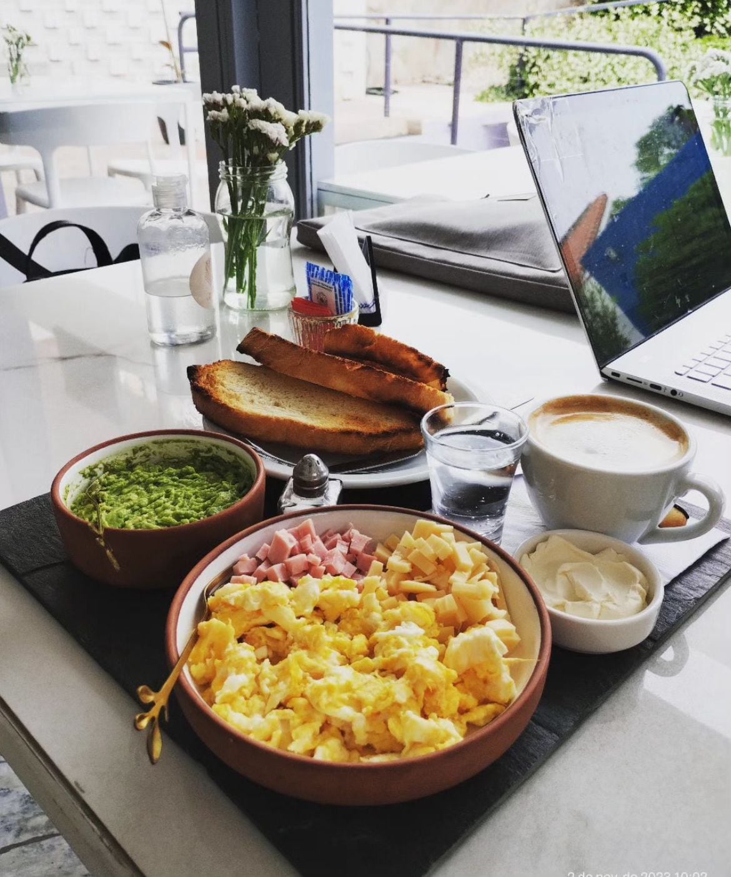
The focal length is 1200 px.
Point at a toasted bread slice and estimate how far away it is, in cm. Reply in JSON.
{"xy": [297, 411], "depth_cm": 78.3}
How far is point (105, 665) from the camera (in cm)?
59.1
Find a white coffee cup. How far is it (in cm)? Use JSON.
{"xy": [608, 477], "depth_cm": 63.5}
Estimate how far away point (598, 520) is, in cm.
65.1
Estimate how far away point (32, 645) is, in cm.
61.1
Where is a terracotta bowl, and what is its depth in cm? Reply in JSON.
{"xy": [368, 773], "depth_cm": 50.2}
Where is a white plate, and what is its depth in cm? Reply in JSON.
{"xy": [366, 477], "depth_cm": 71.0}
